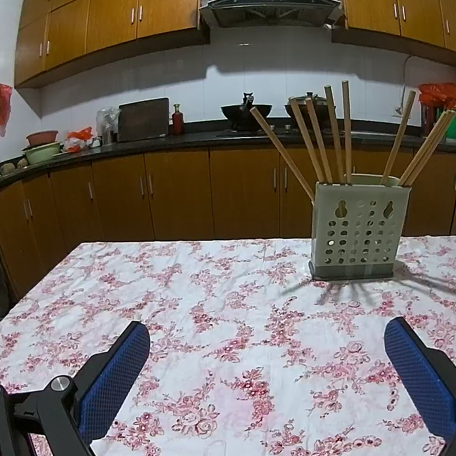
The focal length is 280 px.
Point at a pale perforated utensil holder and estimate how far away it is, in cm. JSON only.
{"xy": [358, 221], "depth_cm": 37.3}
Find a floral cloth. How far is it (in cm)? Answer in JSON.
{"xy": [267, 413], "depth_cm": 21.0}
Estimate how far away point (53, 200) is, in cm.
151.6
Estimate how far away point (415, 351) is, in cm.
8.3
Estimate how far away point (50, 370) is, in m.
0.220
